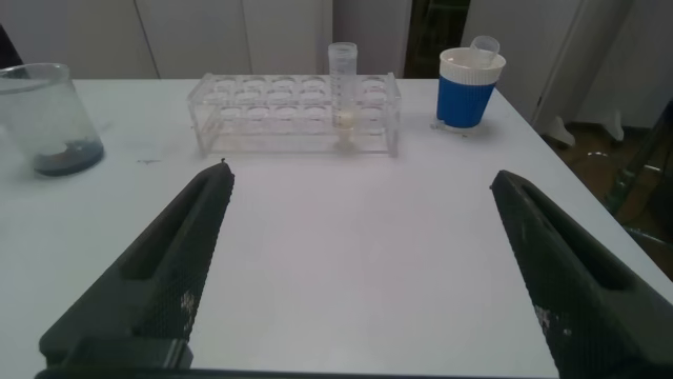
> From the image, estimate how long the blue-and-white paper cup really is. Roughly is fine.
about 10 centimeters
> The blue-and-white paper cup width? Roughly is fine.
about 6 centimeters
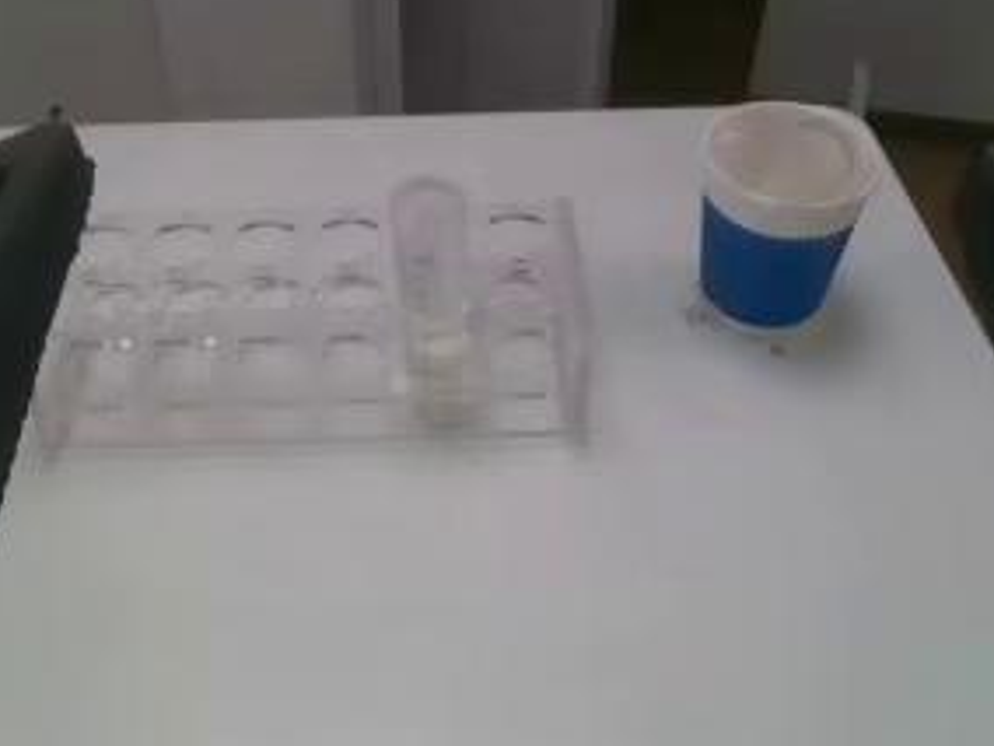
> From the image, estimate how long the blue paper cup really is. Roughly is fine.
about 10 centimeters
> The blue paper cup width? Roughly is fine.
about 6 centimeters
